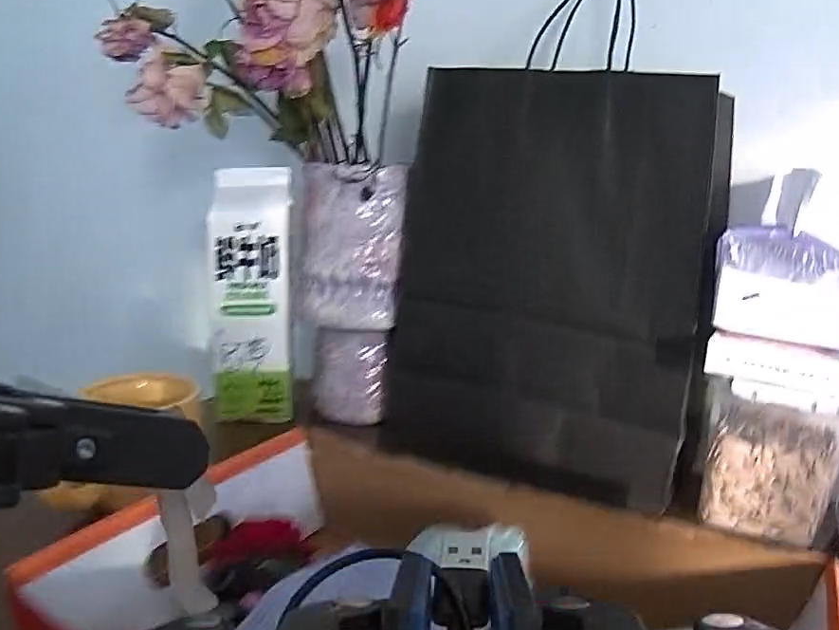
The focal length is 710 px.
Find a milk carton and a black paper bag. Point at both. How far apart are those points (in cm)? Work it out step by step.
Milk carton: pixel (248, 218), depth ≈ 59.5 cm
Black paper bag: pixel (564, 214), depth ≈ 52.3 cm
Difference in the image plane ≈ 26.9 cm
Depth difference = 59.5 - 52.3 = 7.2 cm
Distance = sqrt(difference in the image plane^2 + depth difference^2) = sqrt(26.9^2 + 7.2^2) = 27.8 cm
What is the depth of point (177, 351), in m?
0.94
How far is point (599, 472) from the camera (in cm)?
54.6
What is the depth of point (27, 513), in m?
0.44
